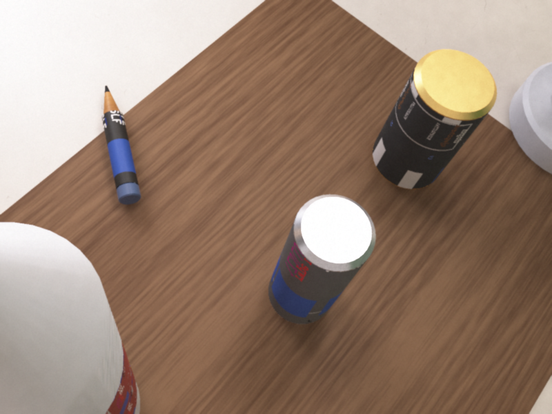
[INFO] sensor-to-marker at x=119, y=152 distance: 523 mm
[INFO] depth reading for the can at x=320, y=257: 381 mm
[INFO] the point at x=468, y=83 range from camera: 473 mm
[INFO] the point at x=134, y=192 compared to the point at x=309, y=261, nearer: The point at x=309, y=261
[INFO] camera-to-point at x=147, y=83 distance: 579 mm
